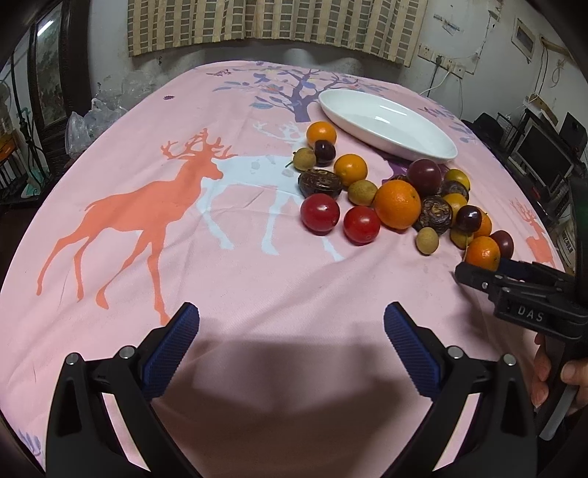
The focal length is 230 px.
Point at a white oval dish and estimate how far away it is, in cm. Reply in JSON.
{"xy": [382, 123], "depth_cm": 35.5}
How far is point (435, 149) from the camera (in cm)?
32.4
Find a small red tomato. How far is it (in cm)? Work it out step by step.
Pixel: (360, 221)
Edges: (344, 216), (378, 233)
Apparent size = sqrt((378 - 344)^2 + (233 - 216)^2) = 38 px
True size ≈ 3.1 cm
Depth = focal length * true size / apparent size = 230 * 3.1 / 38 = 18.8 cm
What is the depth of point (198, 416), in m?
0.091
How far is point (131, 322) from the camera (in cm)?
11.7
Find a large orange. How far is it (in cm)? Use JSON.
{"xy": [397, 201], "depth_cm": 17.5}
